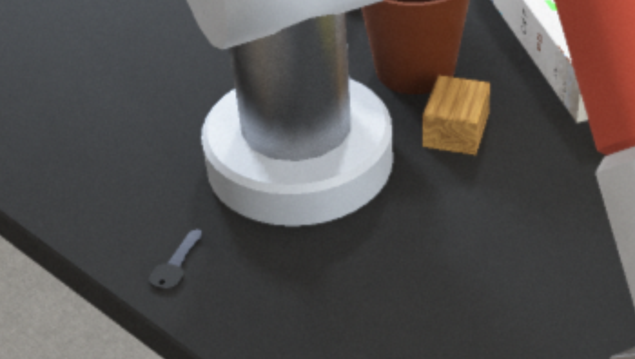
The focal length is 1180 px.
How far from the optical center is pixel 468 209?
0.741m

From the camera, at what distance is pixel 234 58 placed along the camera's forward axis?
70.4cm

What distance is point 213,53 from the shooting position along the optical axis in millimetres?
877

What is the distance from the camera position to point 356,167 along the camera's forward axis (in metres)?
0.725

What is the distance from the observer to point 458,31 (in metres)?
0.801

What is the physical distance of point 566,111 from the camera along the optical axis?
806 millimetres

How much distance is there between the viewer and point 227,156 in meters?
0.739

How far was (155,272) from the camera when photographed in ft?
2.346

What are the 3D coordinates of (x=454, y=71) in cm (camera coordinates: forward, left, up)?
(84.0, -9.8, 7.7)
